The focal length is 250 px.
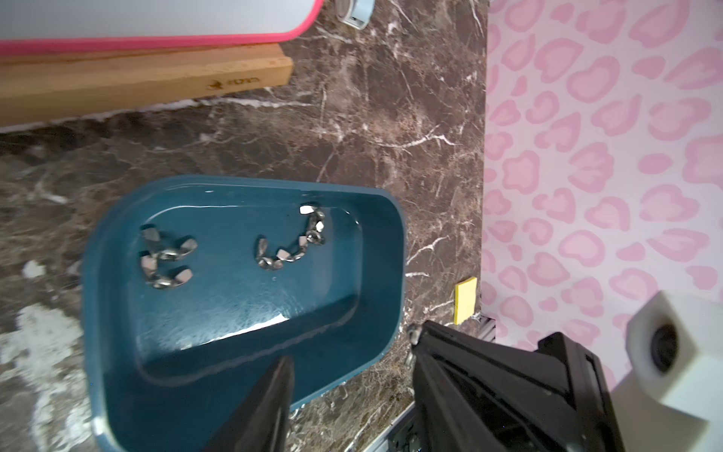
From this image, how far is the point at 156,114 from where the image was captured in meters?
0.18

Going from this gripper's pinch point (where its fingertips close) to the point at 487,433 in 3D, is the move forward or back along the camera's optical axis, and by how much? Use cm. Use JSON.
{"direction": "back", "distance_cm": 3.5}

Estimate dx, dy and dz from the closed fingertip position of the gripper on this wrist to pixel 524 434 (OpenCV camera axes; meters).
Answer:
(0.086, 0.048, 0.032)

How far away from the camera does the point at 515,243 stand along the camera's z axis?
61.0cm

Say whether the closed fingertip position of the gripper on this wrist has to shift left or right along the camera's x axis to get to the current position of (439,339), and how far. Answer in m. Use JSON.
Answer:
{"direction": "right", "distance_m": 0.052}

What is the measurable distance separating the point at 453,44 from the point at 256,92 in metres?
0.37

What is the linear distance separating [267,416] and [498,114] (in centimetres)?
70.3

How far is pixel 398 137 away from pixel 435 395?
0.33 m

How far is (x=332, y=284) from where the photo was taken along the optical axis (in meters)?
0.29

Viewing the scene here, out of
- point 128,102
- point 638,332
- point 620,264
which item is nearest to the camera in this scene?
point 638,332

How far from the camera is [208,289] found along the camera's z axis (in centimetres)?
21.0

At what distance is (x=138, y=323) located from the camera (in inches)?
7.12

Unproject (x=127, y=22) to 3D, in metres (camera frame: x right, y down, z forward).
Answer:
(-0.110, -0.092, 0.122)

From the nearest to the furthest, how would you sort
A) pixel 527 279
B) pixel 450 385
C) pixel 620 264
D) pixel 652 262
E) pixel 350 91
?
pixel 450 385
pixel 350 91
pixel 652 262
pixel 620 264
pixel 527 279

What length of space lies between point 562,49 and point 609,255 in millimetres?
388

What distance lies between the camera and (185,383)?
0.651 feet

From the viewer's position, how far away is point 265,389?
0.07 m

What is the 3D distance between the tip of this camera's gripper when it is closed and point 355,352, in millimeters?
182

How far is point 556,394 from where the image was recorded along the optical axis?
0.14 meters

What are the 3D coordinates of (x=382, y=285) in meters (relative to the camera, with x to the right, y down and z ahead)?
(0.034, 0.065, 0.296)

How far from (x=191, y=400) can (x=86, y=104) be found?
18.9cm

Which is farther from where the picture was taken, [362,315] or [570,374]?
[362,315]

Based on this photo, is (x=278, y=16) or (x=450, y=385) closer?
(x=450, y=385)

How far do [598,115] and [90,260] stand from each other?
2.344 feet

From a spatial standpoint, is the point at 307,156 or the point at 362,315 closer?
the point at 307,156

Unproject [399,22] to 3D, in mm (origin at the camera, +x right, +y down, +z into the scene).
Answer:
(63, -255, 339)

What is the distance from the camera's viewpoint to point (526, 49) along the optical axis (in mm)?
536
